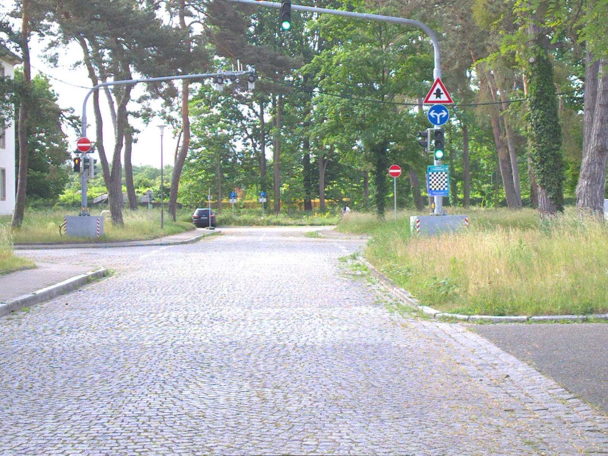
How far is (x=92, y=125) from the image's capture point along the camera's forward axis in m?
57.8

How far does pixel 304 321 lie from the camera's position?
16369 mm

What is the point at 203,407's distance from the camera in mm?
9578

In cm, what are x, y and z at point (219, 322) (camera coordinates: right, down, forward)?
(-105, 117, 1632)

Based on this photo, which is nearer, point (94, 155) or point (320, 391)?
point (320, 391)

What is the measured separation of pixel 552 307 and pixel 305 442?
9.52 metres

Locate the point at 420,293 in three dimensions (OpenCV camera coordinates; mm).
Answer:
(1936, 1091, 21726)

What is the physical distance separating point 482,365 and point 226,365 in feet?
8.31

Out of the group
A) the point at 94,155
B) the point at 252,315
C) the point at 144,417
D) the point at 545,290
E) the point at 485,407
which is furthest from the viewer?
the point at 94,155

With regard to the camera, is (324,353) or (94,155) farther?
(94,155)

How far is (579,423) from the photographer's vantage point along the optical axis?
9.39m

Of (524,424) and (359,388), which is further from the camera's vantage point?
(359,388)

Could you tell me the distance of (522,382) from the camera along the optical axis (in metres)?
11.6

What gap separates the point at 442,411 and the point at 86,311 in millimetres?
10148

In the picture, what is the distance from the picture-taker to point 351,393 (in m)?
10.4

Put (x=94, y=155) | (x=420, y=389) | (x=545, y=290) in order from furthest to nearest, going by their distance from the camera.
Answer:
(x=94, y=155), (x=545, y=290), (x=420, y=389)

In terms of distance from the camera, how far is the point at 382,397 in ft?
33.5

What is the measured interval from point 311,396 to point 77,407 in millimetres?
1826

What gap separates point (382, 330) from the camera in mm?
15464

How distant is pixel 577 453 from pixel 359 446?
1.39m

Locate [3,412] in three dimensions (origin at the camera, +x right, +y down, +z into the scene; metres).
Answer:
(-2.20, 1.35, 9.54)

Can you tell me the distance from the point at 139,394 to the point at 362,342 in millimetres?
4451

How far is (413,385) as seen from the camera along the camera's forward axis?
430 inches
